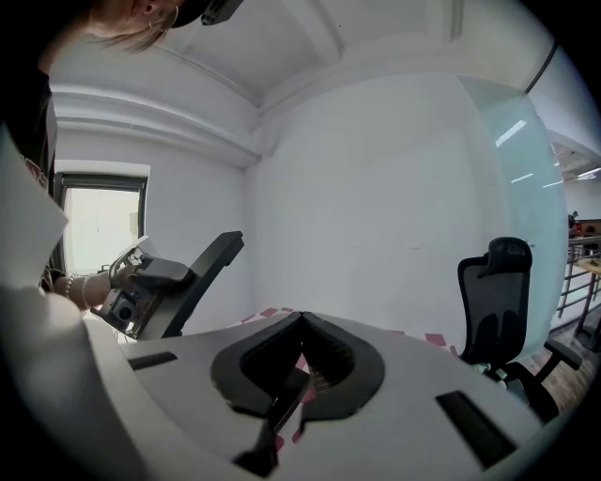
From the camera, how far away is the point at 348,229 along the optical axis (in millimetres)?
1024

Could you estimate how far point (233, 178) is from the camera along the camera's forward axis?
1.528 meters

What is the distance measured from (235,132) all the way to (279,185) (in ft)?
2.261

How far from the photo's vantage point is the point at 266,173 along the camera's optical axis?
1420 millimetres

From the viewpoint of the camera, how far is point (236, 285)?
1.540 meters

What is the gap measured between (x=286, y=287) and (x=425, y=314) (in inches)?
47.68

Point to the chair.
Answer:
(497, 300)

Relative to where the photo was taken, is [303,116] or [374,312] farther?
[303,116]

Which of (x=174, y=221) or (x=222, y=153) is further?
(x=222, y=153)

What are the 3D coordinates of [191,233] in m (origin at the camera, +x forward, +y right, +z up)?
(1.186, -1.085, 0.072)

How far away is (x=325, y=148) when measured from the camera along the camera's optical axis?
1.060 metres

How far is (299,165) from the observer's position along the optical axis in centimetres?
120.2

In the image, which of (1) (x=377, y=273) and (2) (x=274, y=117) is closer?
(1) (x=377, y=273)

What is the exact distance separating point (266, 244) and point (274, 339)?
1.457 meters

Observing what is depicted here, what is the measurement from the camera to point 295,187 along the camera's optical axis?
1.240 metres

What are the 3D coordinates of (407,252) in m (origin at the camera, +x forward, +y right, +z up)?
(0.825, 0.706, -0.077)

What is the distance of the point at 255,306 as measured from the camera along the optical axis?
1.693 meters

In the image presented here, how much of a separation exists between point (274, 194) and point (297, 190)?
27.1 centimetres
